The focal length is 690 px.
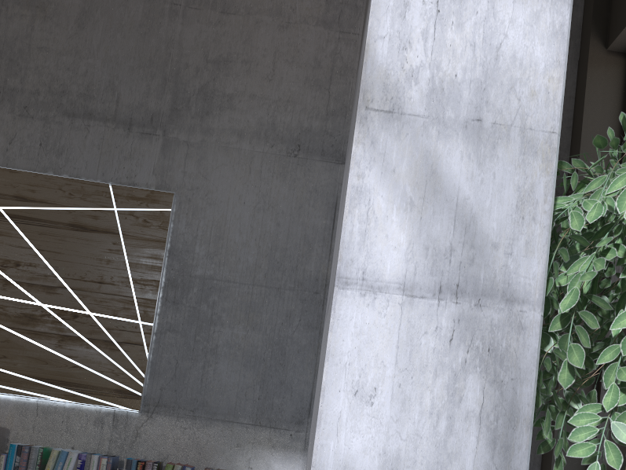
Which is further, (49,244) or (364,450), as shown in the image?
(49,244)

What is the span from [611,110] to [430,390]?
14.3 ft

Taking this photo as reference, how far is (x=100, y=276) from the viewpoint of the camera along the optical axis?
4.73 metres

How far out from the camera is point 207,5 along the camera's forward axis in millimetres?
5326

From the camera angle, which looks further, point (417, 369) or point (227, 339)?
point (227, 339)

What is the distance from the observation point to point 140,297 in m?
4.70

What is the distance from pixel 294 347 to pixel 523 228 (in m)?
3.44

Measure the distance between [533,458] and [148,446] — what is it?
2616 mm

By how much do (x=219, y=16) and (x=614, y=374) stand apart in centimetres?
454

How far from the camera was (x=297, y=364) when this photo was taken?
4.63m

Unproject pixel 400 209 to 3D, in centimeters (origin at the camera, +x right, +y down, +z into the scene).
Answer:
(17, -5, 136)

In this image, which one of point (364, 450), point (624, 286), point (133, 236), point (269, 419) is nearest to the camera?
point (364, 450)

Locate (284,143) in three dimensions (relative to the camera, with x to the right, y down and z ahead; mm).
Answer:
(-197, -630, 5059)

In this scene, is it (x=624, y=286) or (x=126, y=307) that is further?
(x=126, y=307)

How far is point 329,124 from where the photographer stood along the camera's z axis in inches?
201

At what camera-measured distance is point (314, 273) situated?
4.80m

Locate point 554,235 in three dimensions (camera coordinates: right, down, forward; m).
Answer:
(0.56, 0.00, 1.61)

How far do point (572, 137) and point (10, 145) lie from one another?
3.95 m

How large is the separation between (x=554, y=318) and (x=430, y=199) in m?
0.36

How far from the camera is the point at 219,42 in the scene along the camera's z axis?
5253 millimetres

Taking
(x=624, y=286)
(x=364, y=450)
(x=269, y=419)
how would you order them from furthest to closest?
(x=269, y=419)
(x=624, y=286)
(x=364, y=450)

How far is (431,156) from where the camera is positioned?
54.7 inches

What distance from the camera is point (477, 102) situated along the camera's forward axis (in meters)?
1.42
